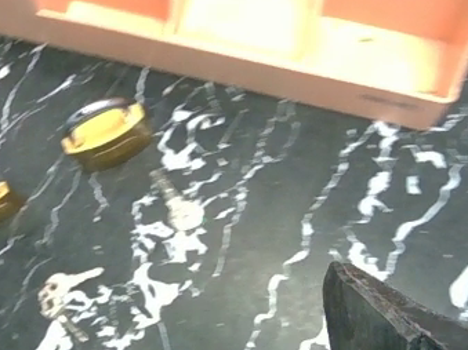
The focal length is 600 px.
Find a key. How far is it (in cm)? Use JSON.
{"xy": [185, 212], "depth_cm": 36.3}
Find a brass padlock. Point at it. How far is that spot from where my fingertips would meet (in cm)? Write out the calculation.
Where the fingertips would meet: at (153, 276), depth ~ 14.9 cm
Brass padlock: at (108, 130), depth ~ 33.6 cm
Forward = object depth - fingertip depth = 33.6 - 14.9 = 18.7 cm
Right of the fingertips ~ -3.5 cm
Down from the fingertips ~ -6.0 cm
Total distance = sqrt(forward**2 + right**2 + down**2) = sqrt(18.7**2 + (-3.5)**2 + (-6.0)**2) = 19.9 cm
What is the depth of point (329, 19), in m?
0.376
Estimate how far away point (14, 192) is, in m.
0.354
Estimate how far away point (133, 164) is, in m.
0.374
